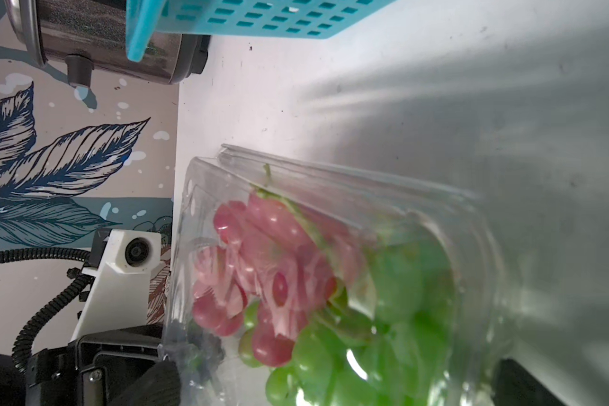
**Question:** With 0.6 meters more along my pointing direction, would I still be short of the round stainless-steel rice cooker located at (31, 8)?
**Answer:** no

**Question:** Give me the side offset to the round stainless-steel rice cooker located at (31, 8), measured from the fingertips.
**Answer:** Roughly 29.2 centimeters to the left for the round stainless-steel rice cooker located at (31, 8).

